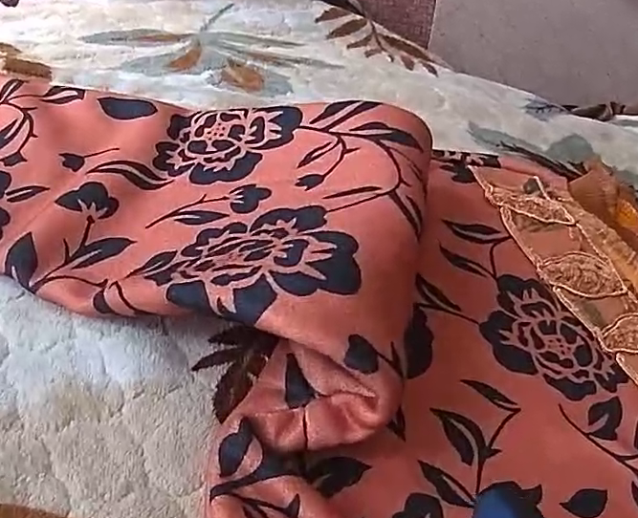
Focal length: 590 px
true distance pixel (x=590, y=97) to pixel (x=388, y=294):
18.1 inches
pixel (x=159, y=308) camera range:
6.9 inches
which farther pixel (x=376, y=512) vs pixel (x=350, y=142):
pixel (x=350, y=142)
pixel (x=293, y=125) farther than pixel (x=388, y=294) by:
3.9 inches
